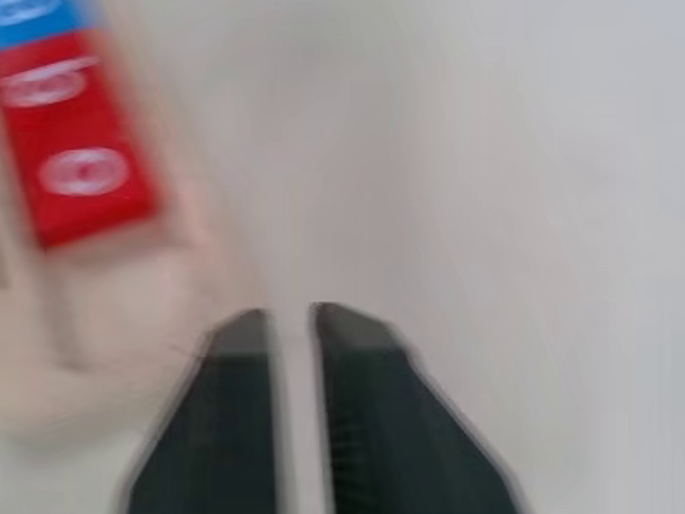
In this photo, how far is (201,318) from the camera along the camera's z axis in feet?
0.457

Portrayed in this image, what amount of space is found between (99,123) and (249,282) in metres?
0.049

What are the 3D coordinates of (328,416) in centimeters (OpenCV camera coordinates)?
(-0.2, 1.9, 8.0)

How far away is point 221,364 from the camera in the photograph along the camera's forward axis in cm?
7.6

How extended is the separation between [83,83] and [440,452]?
0.125 metres

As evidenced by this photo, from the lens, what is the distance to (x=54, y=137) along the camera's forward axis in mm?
144

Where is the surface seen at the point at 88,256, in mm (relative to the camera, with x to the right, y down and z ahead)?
(-54, 0, 141)

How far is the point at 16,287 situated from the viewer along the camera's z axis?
136mm

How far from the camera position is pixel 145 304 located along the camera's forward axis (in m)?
0.139

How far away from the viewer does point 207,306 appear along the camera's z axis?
14.2 centimetres

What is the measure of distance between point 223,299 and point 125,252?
0.023 m

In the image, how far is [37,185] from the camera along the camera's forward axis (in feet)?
0.451

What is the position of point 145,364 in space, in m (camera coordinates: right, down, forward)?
(-0.039, 0.022, 0.132)

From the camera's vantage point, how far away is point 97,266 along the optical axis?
14.1 centimetres

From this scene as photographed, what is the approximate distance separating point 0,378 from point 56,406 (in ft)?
0.041

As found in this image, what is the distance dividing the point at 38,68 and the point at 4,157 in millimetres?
26

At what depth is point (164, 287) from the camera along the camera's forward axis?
0.464 ft
